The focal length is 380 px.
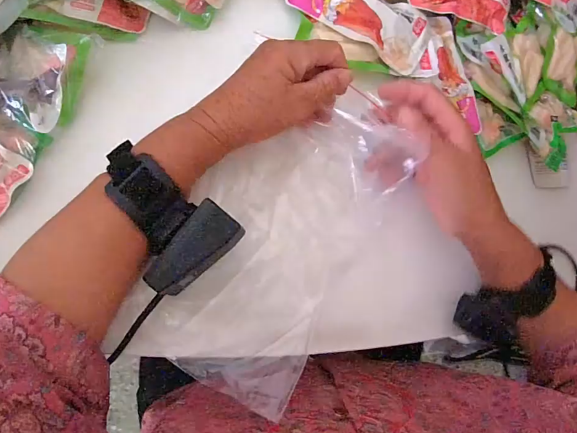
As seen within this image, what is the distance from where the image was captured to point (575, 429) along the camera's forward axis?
0.595 feet

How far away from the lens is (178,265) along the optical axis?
242 millimetres

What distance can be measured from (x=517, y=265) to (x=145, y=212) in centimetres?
28.3

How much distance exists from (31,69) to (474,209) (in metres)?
0.36

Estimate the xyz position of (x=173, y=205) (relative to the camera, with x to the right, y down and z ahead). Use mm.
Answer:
(-74, -7, 235)

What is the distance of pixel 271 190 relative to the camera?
0.934 feet

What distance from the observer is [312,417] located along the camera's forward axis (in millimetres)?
279

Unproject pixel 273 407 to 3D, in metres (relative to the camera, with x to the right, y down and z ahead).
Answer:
(-0.009, 0.126, 0.227)

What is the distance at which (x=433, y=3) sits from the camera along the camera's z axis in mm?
324

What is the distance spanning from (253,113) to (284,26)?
0.14 meters

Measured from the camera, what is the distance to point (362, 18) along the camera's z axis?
312 mm

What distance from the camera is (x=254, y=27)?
32.0cm

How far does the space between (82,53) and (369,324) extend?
31.9 cm

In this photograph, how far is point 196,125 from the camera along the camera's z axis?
0.24 meters

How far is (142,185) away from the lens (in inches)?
8.82

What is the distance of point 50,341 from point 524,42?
507 millimetres

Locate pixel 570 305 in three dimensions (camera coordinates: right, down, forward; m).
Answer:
(0.256, 0.081, 0.266)
